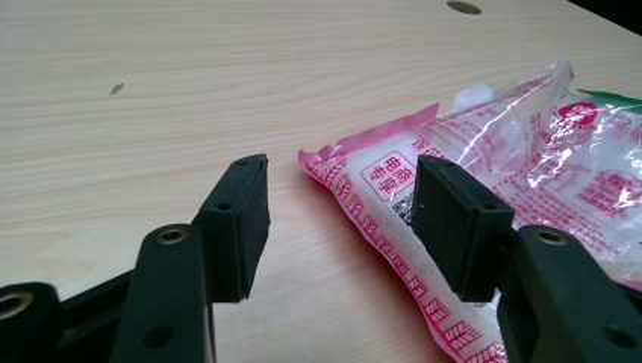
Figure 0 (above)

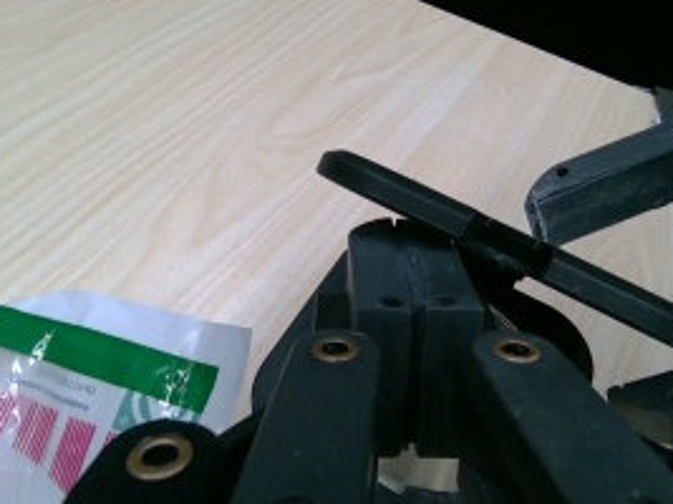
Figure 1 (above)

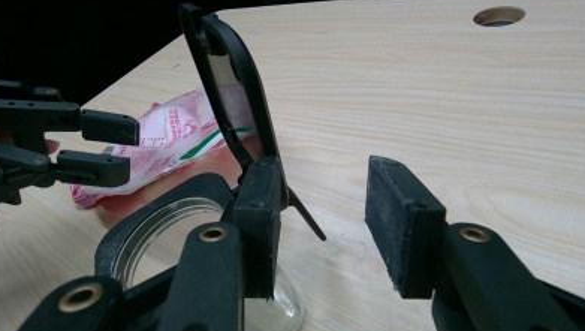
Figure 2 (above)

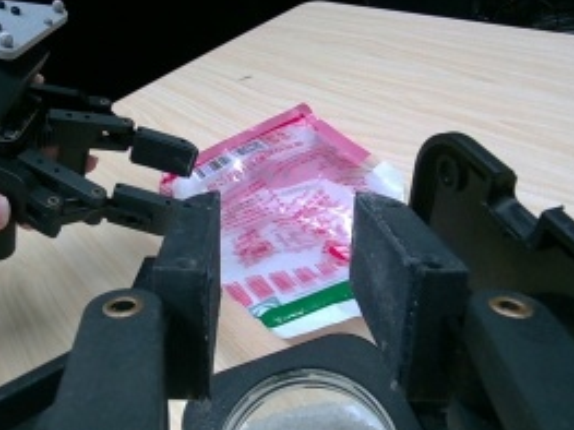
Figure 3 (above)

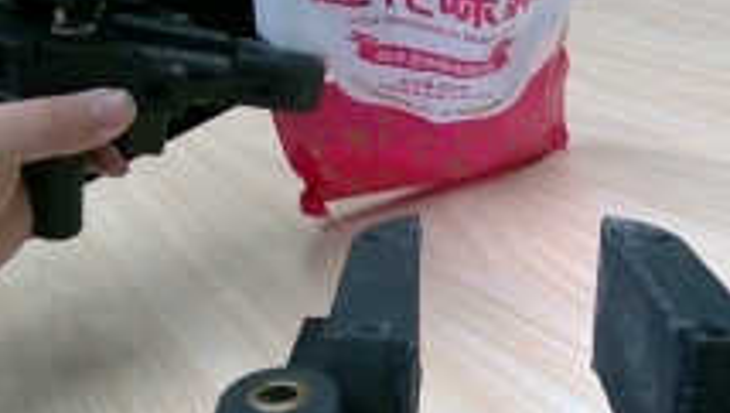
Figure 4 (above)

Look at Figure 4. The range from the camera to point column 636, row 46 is 49 cm.
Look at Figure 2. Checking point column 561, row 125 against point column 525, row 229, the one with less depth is point column 525, row 229.
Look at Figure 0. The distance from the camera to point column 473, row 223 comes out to 8 cm.
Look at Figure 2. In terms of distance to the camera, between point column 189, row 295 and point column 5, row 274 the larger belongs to point column 5, row 274.
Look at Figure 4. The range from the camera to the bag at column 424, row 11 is 33 cm.
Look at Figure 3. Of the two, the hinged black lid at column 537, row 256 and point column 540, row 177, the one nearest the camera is the hinged black lid at column 537, row 256.
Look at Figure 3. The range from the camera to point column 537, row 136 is 37 cm.
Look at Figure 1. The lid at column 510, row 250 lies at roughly 12 cm from the camera.
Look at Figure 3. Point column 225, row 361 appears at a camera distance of 27 cm.
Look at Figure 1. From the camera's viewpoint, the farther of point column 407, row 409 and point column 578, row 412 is point column 407, row 409.
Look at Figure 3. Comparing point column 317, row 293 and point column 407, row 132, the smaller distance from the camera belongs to point column 317, row 293.
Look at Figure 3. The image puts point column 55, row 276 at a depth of 34 cm.
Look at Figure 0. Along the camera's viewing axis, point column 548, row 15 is 50 cm out.
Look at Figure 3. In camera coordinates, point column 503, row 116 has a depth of 40 cm.
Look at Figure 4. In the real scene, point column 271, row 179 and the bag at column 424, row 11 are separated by 19 cm, point to point.
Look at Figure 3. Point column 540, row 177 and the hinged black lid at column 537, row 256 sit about 27 cm from each other.
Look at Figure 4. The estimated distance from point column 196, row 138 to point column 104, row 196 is 8 cm.
